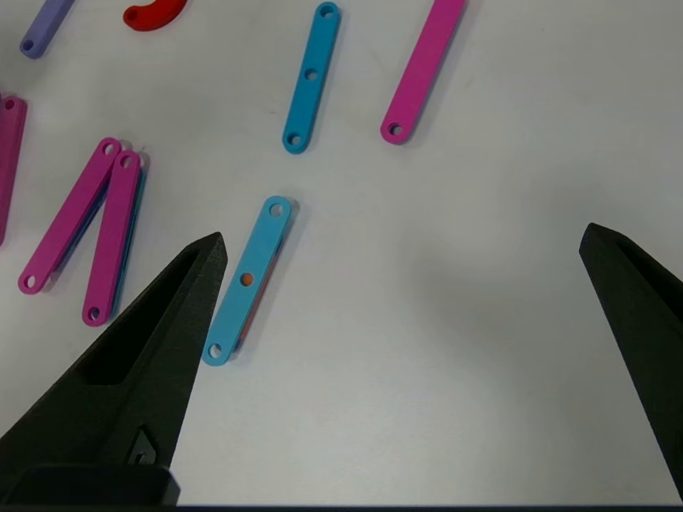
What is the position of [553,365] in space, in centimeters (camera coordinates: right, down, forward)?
(12.5, 6.5, 26.6)

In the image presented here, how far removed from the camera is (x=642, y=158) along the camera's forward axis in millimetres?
278

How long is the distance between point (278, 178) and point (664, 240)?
0.825 feet

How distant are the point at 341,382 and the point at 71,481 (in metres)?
0.235

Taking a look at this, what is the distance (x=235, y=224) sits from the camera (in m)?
0.332

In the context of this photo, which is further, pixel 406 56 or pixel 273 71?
pixel 273 71

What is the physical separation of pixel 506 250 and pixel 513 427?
0.349 feet

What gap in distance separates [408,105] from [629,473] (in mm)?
257

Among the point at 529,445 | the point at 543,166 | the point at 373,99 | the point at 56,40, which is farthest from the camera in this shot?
the point at 56,40

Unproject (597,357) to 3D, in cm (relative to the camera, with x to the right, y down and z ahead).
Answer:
(15.0, 5.9, 26.1)

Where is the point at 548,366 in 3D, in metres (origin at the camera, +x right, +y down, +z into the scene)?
(0.123, 0.066, 0.266)

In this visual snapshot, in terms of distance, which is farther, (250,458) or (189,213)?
(189,213)

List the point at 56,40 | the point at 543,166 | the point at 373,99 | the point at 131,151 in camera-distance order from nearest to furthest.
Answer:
the point at 543,166 < the point at 373,99 < the point at 131,151 < the point at 56,40

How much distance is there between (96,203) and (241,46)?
16.2cm

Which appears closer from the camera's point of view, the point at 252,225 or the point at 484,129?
the point at 484,129

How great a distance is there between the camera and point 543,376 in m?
0.266

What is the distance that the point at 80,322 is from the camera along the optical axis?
34.4 cm

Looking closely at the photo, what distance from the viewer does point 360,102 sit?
330 mm

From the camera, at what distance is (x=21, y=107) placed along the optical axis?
39.1 centimetres

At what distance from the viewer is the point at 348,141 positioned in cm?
32.5

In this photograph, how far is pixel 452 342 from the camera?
0.924 feet

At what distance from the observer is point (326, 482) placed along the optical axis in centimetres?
28.2

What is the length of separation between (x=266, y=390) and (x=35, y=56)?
1.127 ft
